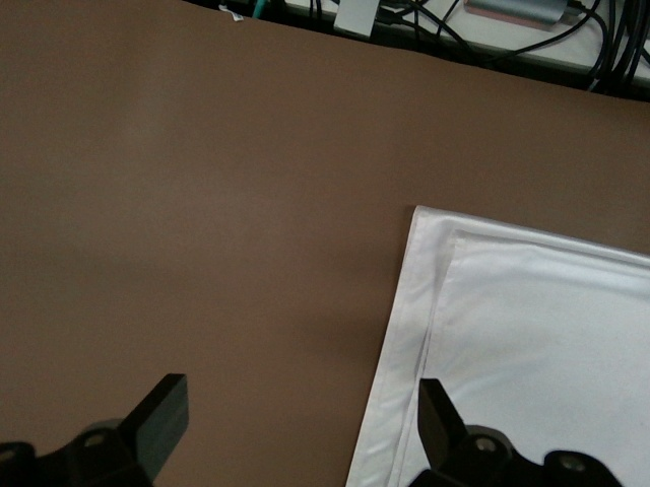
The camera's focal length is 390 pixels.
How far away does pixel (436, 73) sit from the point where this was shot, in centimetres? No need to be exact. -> Around 39cm
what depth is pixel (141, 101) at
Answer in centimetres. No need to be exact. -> Around 39cm
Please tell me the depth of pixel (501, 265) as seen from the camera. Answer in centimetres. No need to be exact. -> Around 39cm
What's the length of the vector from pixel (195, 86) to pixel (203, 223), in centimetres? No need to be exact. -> Around 14cm
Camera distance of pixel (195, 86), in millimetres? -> Around 389mm
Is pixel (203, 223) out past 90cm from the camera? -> No
